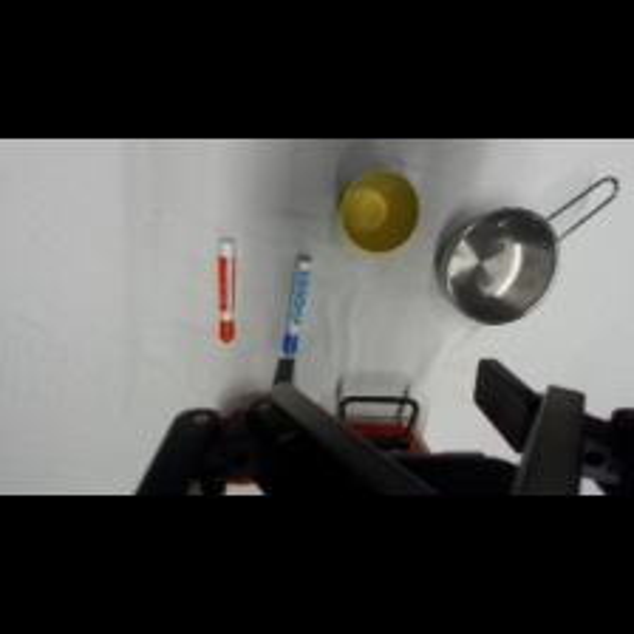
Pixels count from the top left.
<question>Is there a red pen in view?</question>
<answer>yep</answer>
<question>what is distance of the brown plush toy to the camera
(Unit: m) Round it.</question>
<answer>no brown plush toy in this image</answer>
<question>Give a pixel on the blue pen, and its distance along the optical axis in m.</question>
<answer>(295, 307), 0.43 m</answer>
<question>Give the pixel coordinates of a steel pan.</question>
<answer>(496, 264)</answer>
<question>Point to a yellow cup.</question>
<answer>(377, 210)</answer>
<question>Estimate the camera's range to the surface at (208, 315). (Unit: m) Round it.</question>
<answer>0.44</answer>
